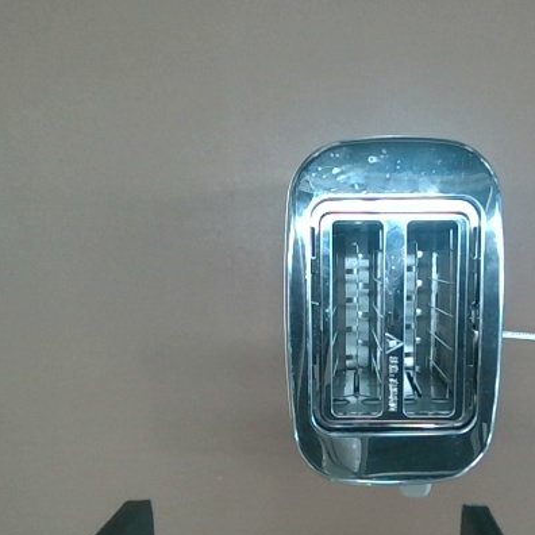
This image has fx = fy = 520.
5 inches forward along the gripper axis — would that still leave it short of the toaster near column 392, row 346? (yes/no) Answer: yes
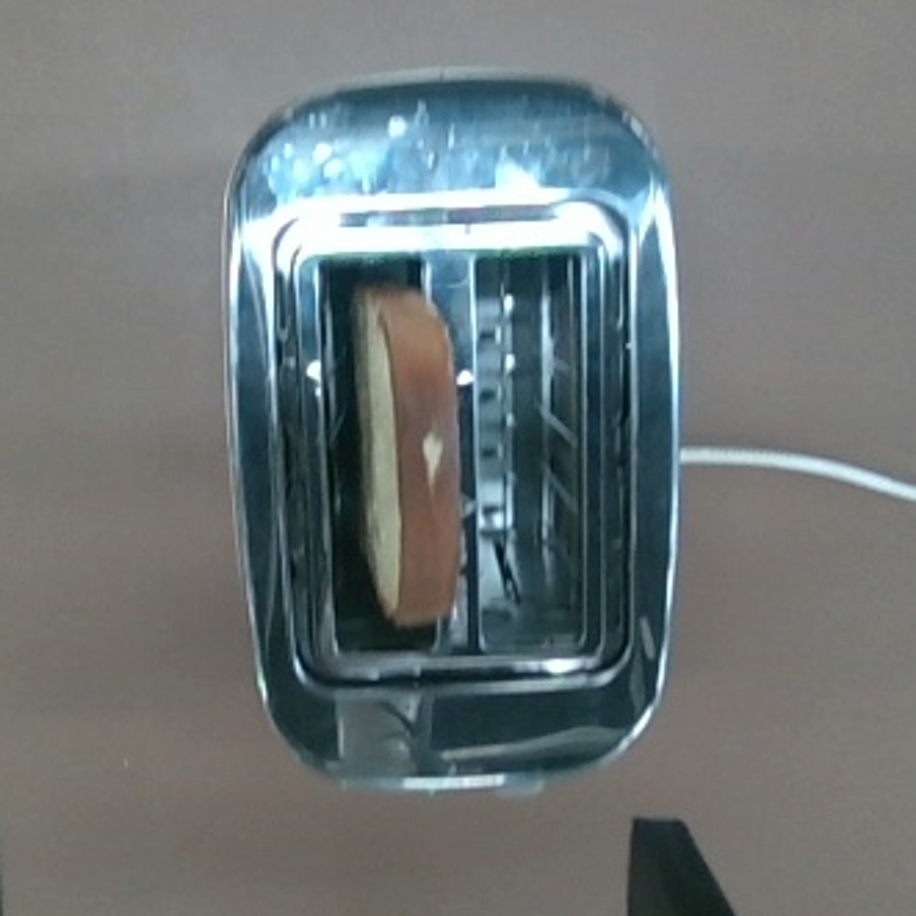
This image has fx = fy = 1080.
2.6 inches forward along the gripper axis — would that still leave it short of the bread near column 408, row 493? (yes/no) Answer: yes
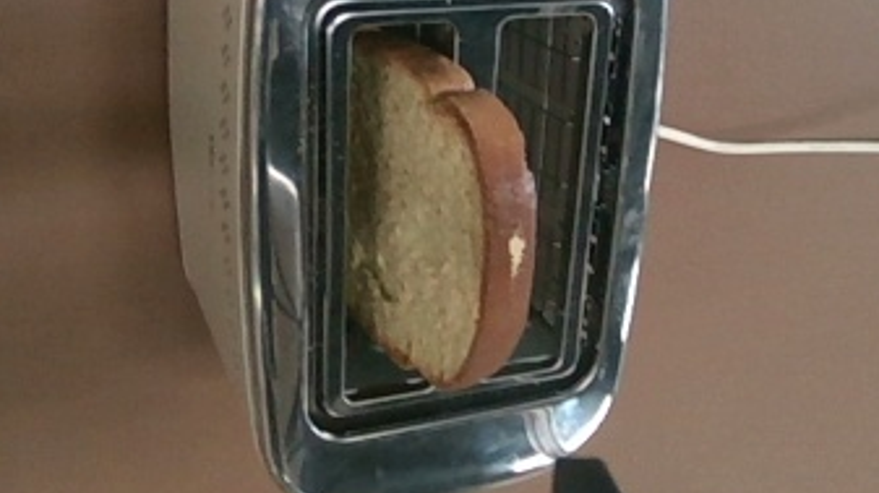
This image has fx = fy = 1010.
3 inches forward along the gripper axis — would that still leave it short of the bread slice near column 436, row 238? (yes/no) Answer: yes
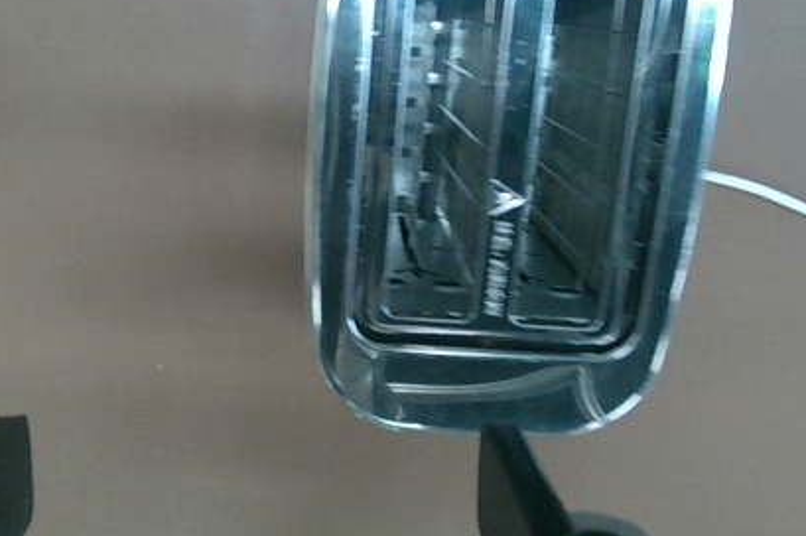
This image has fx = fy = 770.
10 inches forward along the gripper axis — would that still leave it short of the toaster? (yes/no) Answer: no
